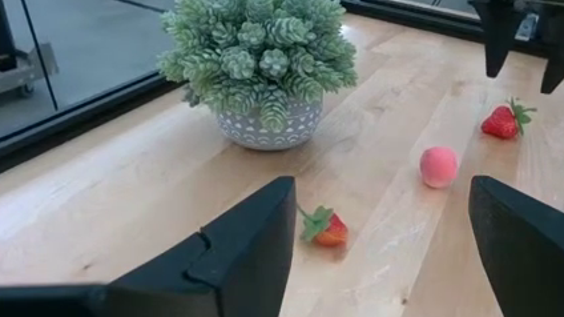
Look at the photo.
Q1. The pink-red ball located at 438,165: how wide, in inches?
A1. Somewhere near 1 in.

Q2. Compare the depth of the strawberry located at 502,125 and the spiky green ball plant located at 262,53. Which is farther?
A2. The strawberry is deeper.

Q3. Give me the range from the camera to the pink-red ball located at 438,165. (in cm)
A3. Around 34 cm.

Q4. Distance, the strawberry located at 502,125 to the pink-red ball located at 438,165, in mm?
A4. Roughly 122 mm in a straight line.

